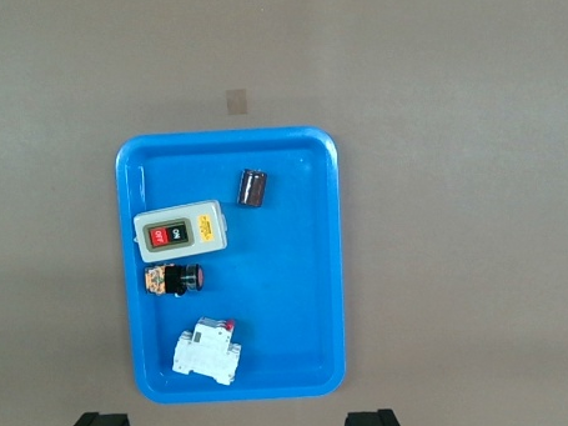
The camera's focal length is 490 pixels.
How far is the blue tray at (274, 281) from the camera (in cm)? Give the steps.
True size: about 32.8 cm
Edges: (224, 132), (238, 399)
Size in pixels = sqrt((238 - 224)^2 + (399 - 132)^2) = 267 px
Distance from the camera = focal length * true size / size in pixels = 490 * 32.8 / 267 = 60.2 cm
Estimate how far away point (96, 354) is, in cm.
63.3
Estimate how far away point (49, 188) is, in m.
0.60
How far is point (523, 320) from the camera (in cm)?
61.9
